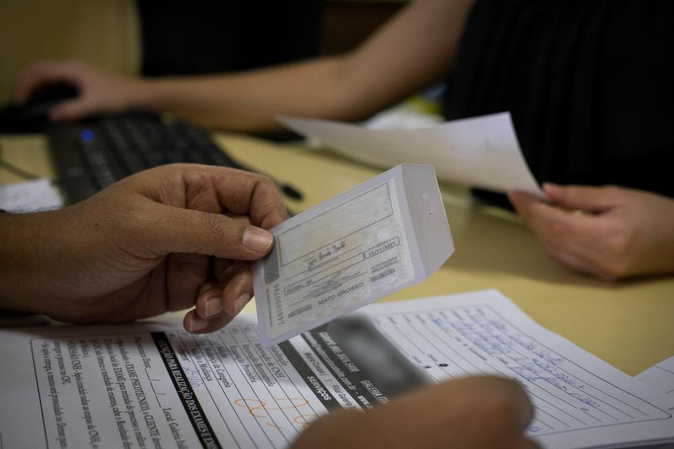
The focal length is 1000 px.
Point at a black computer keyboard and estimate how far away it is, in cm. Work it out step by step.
Position in the image: (128, 150)
Edge pixels: (51, 152), (293, 189)
Span in pixels = sqrt((293 - 51)**2 + (189 - 152)**2) = 245 px
True span ~ 21.0 cm
Distance = focal length * true span / span in pixels = 1000 * 21.0 / 245 = 85.7 cm
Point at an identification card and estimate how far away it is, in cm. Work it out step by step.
Position in the image: (352, 251)
Edge pixels: (257, 311), (440, 194)
Span in pixels = sqrt((440 - 257)**2 + (311 - 194)**2) = 217 px
True span ~ 11.5 cm
Distance = focal length * true span / span in pixels = 1000 * 11.5 / 217 = 53.0 cm
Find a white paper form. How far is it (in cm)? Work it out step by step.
Position in the image: (436, 146)
Edge pixels: (278, 118), (526, 165)
Span in pixels = sqrt((526 - 278)**2 + (165 - 118)**2) = 252 px
True span ~ 18.6 cm
Distance = focal length * true span / span in pixels = 1000 * 18.6 / 252 = 73.8 cm
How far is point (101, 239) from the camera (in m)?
0.55
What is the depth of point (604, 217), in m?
0.67
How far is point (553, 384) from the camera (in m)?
0.56
